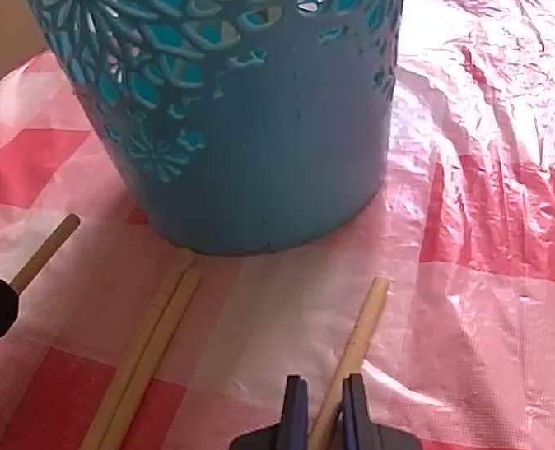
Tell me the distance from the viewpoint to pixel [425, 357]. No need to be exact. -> 5 in
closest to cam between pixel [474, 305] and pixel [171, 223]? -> Pixel [474, 305]
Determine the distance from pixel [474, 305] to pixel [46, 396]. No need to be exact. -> 5 in
